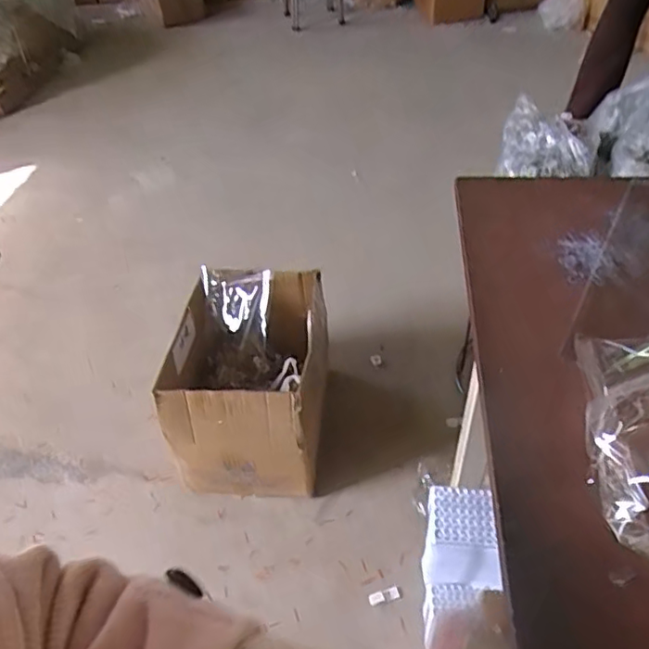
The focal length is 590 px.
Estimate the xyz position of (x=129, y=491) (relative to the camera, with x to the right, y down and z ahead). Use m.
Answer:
(-0.419, 0.360, 1.276)

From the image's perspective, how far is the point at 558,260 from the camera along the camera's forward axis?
24.62 inches

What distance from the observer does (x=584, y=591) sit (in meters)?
0.385

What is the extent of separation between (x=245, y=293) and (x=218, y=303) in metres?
0.067

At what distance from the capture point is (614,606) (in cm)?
38.0

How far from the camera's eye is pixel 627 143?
1.756 metres

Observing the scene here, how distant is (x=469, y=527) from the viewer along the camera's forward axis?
0.845 metres

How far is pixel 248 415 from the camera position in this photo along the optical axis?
108.6 centimetres

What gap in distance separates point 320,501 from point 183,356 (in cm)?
41.1

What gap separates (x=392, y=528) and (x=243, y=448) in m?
0.338

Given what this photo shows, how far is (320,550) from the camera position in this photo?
1.161 m

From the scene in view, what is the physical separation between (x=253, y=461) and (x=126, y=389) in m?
0.484

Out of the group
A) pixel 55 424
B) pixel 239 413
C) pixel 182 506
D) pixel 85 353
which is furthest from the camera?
pixel 85 353

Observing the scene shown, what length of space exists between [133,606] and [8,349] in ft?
4.603

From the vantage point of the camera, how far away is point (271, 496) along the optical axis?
122.6 cm

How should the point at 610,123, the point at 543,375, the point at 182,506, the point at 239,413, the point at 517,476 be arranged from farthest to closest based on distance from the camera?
the point at 610,123, the point at 182,506, the point at 239,413, the point at 543,375, the point at 517,476

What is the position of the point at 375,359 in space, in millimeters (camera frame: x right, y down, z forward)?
(130, 88, 1503)

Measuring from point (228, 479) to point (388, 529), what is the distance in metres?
0.335

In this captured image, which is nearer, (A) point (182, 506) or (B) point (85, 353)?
(A) point (182, 506)

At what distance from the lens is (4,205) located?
6.858ft

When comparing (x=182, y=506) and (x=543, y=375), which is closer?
(x=543, y=375)

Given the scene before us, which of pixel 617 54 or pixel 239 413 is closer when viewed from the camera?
pixel 239 413

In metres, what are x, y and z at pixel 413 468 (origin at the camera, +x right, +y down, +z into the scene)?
(0.192, 0.309, 1.273)
